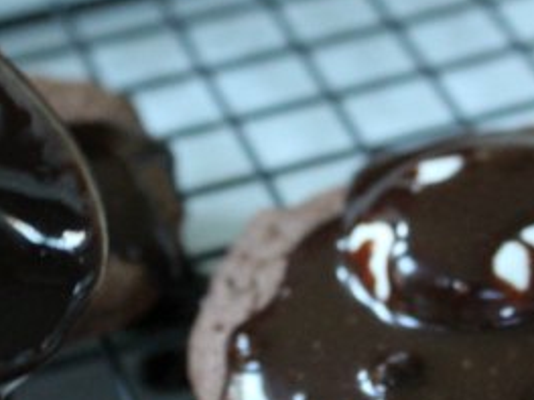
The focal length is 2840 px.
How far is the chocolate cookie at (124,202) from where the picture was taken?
about 37 cm
